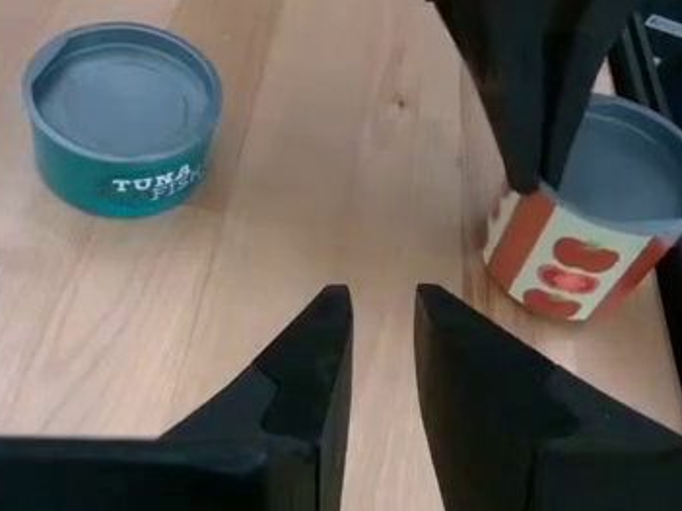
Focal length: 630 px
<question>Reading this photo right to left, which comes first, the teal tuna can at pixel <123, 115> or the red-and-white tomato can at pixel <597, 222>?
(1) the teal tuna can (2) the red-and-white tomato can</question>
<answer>2</answer>
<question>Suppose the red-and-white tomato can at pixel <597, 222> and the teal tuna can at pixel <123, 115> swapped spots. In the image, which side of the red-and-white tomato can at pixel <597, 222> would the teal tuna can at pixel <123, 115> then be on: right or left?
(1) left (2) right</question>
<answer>2</answer>
